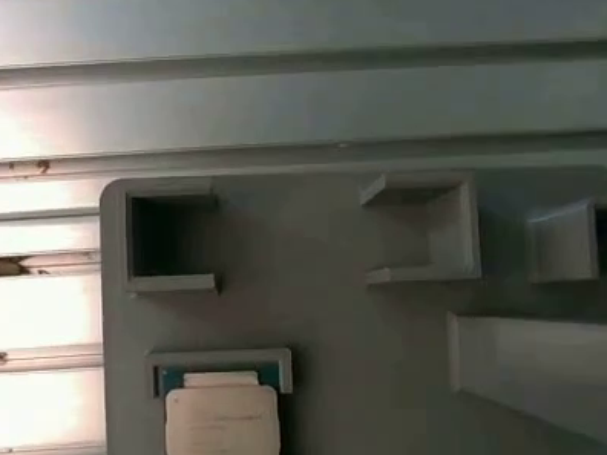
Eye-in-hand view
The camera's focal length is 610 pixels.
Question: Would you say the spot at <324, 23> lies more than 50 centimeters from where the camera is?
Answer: No

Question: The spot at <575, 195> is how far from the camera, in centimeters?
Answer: 26.6 centimeters.

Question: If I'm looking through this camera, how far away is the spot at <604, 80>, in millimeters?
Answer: It's about 279 millimeters away.

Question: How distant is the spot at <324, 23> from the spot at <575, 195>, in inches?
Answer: Close to 5.1 inches.

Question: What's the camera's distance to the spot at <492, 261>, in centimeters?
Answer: Approximately 25.8 centimeters.

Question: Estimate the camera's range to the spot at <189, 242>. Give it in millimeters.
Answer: The spot at <189, 242> sits about 245 millimeters away.

